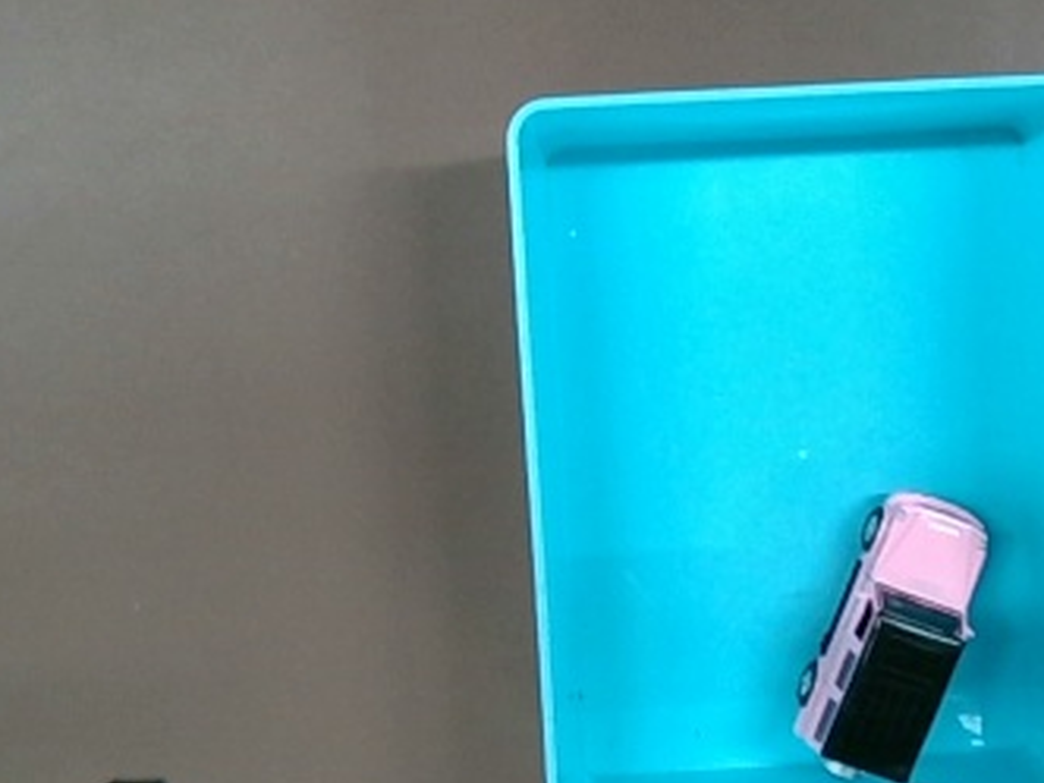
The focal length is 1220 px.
1. Does the pink jeep toy surpass 8.4 cm in width?
no
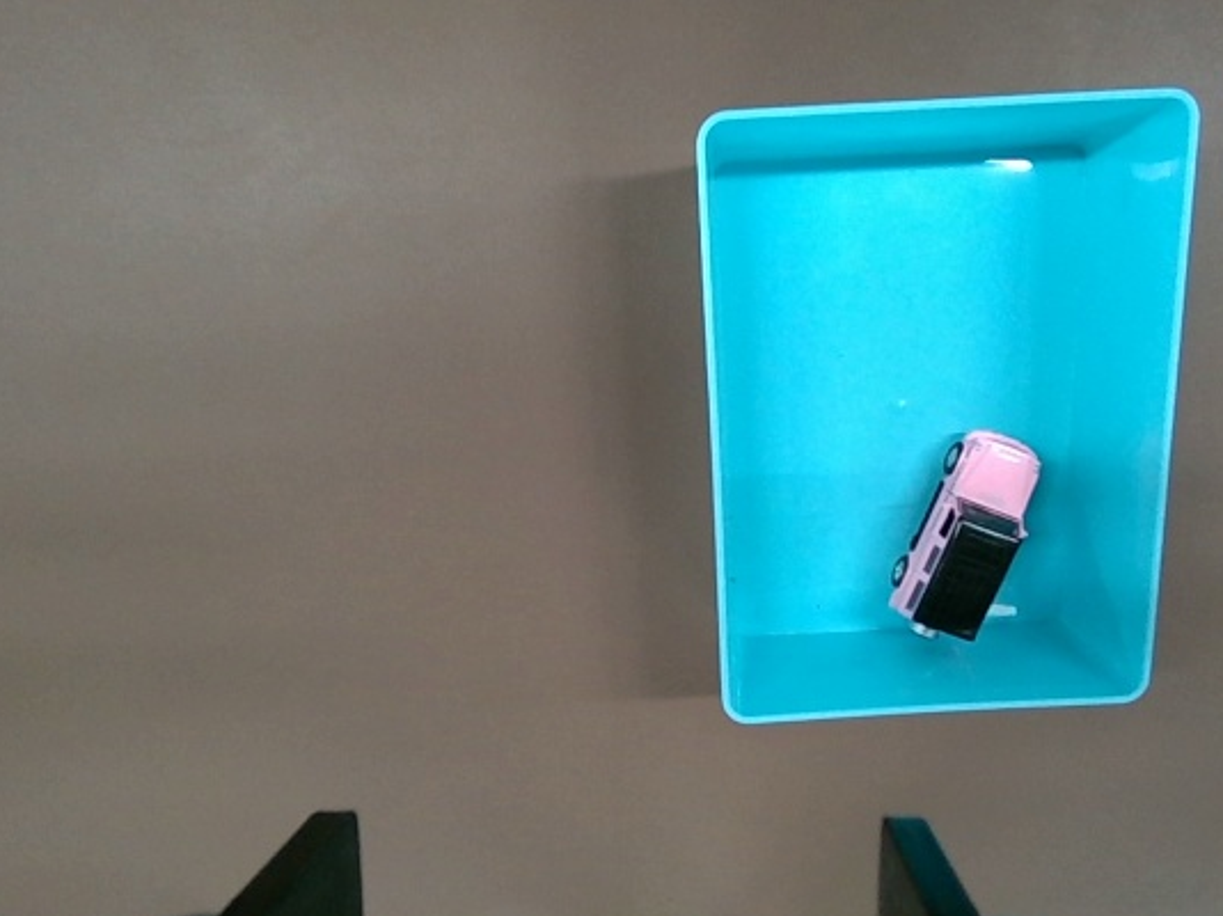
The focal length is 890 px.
2. Does the turquoise bin surpass 10 cm in width?
yes
